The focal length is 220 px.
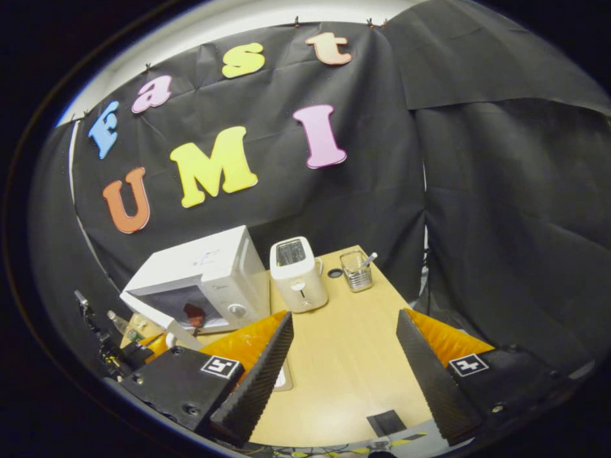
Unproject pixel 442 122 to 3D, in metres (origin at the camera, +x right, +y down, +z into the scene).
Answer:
(0.511, -0.488, 0.590)

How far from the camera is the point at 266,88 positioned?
2.331 ft

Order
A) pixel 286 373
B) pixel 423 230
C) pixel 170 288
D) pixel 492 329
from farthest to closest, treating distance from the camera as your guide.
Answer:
pixel 423 230, pixel 492 329, pixel 170 288, pixel 286 373

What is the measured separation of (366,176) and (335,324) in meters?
0.685

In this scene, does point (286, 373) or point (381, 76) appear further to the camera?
point (381, 76)

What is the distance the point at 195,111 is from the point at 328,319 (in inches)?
41.57

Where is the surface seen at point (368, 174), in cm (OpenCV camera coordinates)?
(27.0, -27.3, 85.9)

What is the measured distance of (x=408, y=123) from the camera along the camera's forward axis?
0.764m

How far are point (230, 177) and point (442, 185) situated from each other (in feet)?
2.984

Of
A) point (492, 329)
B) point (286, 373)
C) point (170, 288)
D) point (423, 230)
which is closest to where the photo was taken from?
point (286, 373)

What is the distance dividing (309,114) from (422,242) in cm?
90.9

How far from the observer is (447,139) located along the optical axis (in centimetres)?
60.9

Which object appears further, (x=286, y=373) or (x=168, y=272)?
(x=168, y=272)

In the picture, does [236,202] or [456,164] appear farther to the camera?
[236,202]

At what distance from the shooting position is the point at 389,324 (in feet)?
1.406

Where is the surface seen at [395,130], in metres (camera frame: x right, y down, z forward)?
(0.386, -0.513, 0.784)

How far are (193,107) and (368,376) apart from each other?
1220 millimetres

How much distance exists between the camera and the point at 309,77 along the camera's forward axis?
2.300ft

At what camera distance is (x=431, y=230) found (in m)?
0.932

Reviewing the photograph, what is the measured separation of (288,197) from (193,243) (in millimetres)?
432

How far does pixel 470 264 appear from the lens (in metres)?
0.691

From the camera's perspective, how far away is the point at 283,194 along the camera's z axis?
862 mm

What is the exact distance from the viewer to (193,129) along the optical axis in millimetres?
739
